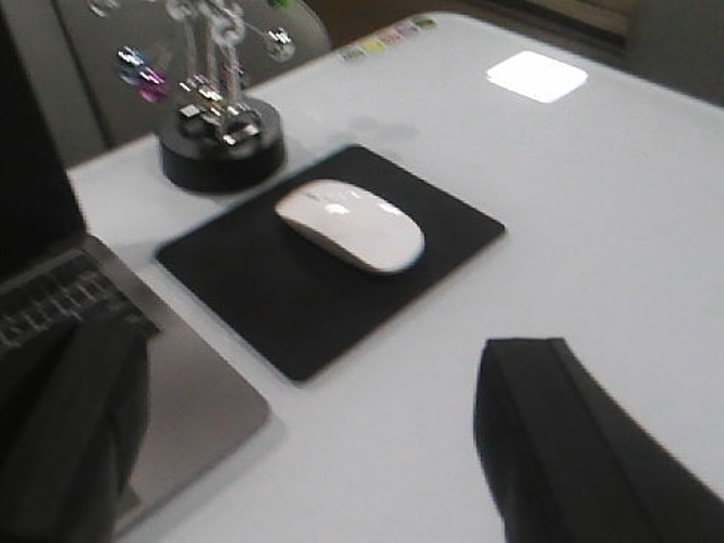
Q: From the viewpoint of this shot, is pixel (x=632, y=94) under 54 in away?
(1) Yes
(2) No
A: (1) Yes
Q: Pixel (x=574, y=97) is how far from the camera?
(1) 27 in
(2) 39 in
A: (1) 27 in
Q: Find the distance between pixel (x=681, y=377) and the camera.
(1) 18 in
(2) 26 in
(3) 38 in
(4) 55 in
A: (1) 18 in
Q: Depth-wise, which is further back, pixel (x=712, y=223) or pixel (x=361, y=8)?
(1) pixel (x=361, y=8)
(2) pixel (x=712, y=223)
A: (1) pixel (x=361, y=8)
